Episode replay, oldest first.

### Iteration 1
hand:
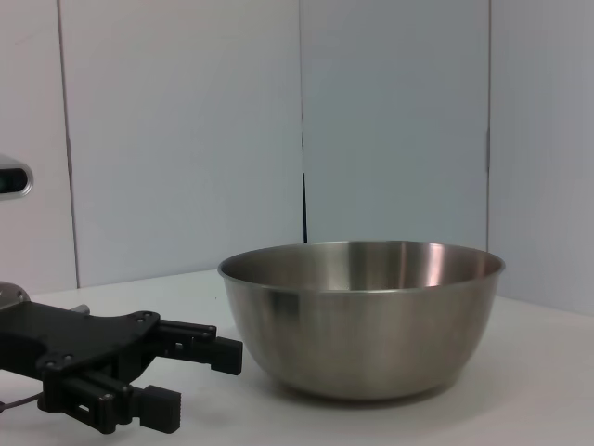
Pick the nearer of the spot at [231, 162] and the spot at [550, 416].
The spot at [550, 416]

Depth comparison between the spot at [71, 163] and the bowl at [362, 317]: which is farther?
The spot at [71, 163]


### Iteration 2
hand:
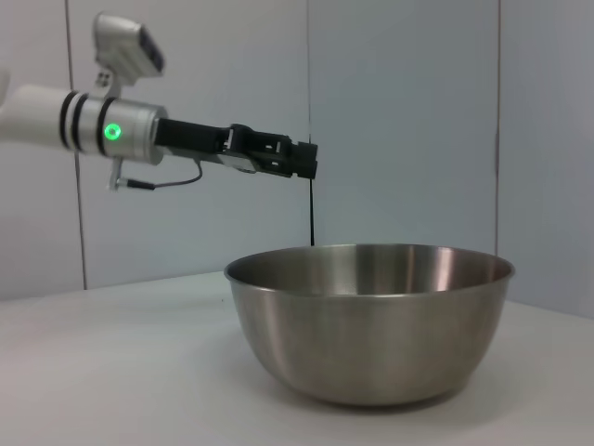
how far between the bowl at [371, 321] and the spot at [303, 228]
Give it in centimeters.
Roughly 66.3 centimetres

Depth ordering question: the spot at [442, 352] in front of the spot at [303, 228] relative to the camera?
Yep

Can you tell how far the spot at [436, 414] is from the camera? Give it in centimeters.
Roughly 37.9 centimetres

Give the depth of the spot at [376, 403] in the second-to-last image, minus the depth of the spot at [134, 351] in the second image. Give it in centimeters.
-12.7 centimetres

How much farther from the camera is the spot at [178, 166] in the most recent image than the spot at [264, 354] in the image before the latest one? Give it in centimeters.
46.2 centimetres


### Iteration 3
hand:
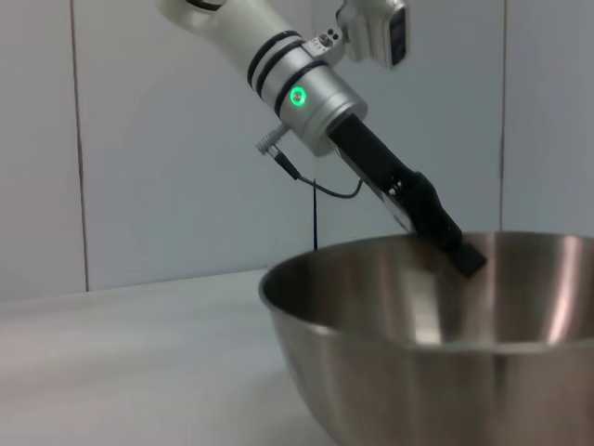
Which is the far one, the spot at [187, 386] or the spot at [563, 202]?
The spot at [563, 202]

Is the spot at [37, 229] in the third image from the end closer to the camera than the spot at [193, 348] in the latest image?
Nope

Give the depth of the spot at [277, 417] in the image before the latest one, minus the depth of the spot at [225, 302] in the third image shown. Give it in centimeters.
-34.9 centimetres

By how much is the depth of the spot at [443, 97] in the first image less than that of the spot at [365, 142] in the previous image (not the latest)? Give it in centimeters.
14.3 centimetres

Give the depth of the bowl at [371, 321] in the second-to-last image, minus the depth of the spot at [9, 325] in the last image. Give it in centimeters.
-27.9 centimetres

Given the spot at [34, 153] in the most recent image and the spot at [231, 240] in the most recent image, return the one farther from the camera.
The spot at [231, 240] in the most recent image

